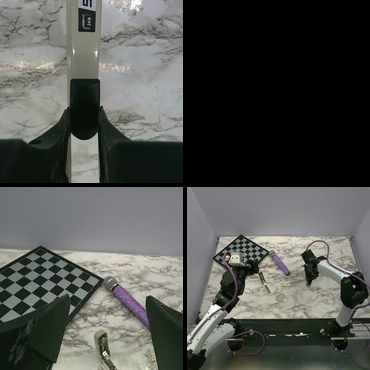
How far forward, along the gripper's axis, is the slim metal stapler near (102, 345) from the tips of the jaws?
Approximately 0.9 inches

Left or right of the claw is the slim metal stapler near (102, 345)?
Left

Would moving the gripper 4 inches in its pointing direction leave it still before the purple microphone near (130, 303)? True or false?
True

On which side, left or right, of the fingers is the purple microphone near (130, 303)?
Right

